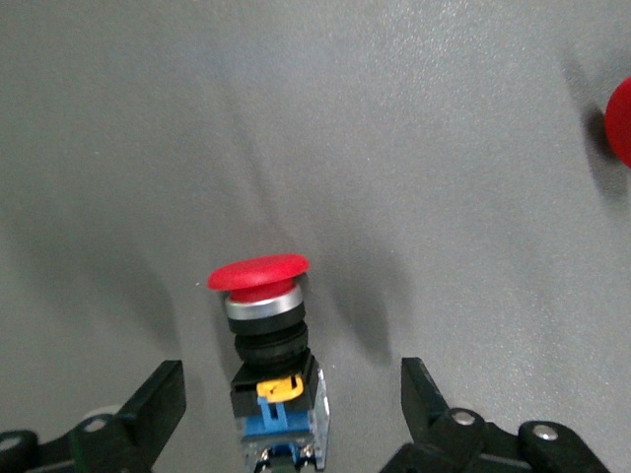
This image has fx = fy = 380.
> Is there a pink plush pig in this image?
no
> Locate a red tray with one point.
There isn't a red tray in this view.
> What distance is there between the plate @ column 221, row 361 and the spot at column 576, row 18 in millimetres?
I can't answer that: there isn't a plate in the photo.
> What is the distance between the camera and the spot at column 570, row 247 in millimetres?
The depth is 152 mm.
